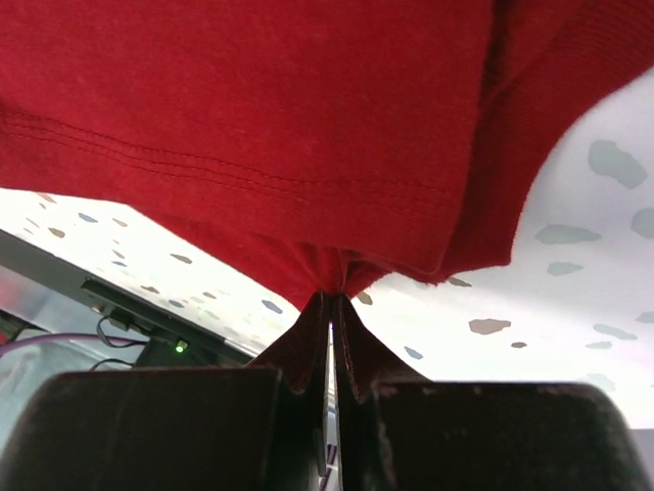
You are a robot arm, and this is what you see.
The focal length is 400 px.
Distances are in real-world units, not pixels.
What distance is there between point (266, 132) and point (220, 76)? They're about 1.6 centimeters apart.
Need the closer of point (629, 103) and point (378, 311) to the camera. Pretty sure it's point (629, 103).
Range to point (262, 221)? Its depth is about 12.4 centimeters.
Is point (266, 132) more distant from the camera than 4 centimeters? yes
How far apart, point to point, are point (378, 311) and point (262, 221)? 9.3 centimeters
